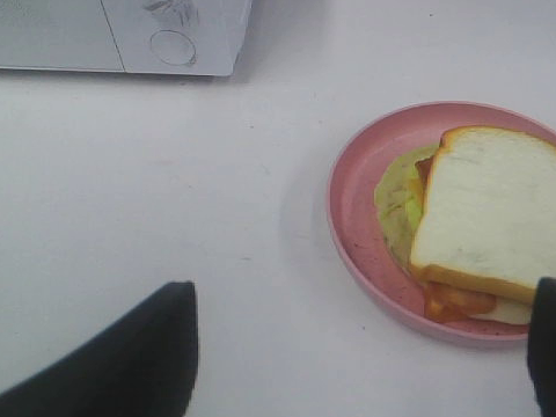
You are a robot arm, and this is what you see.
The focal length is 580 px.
camera-to-sandwich at (478,207) distance - 38.5 centimeters
true width of the round button at (173,48) - 3.6 centimeters
